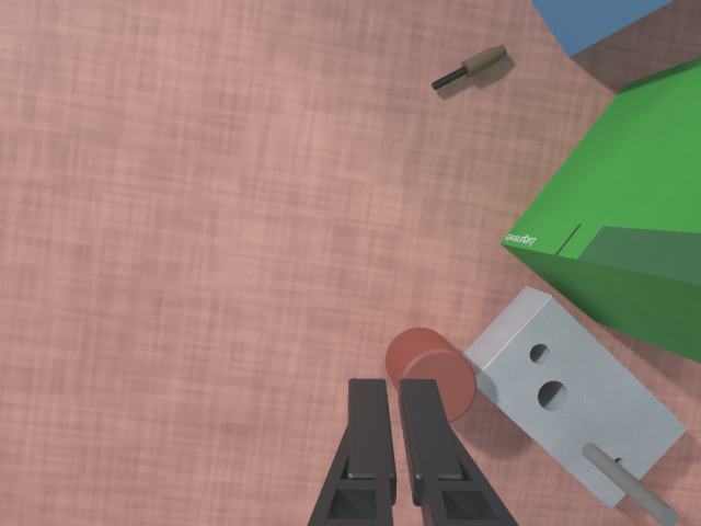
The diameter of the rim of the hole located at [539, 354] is 10 mm.
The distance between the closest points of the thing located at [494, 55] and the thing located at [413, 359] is 116 mm.
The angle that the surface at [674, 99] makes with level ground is 90 deg.
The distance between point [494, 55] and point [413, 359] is 147 mm.
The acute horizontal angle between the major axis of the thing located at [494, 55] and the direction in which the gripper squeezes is 28 deg.
